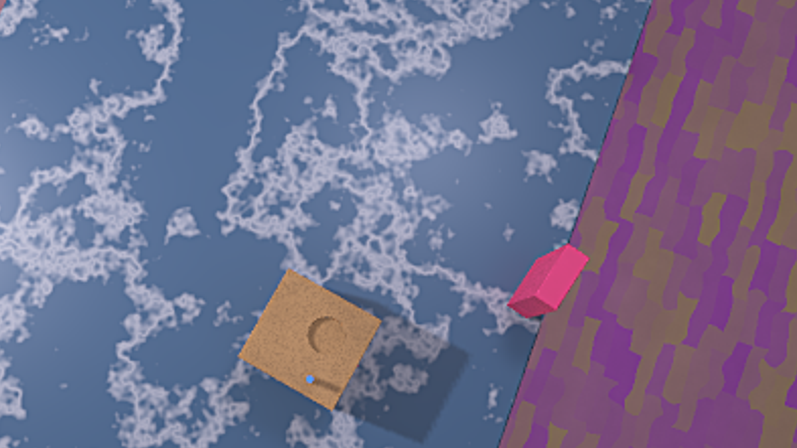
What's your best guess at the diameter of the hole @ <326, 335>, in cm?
3 cm

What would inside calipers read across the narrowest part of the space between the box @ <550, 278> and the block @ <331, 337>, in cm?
11 cm

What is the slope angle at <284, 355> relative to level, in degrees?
0 degrees

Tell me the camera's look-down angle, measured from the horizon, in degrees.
79 degrees

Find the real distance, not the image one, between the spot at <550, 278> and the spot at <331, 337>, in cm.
17 cm

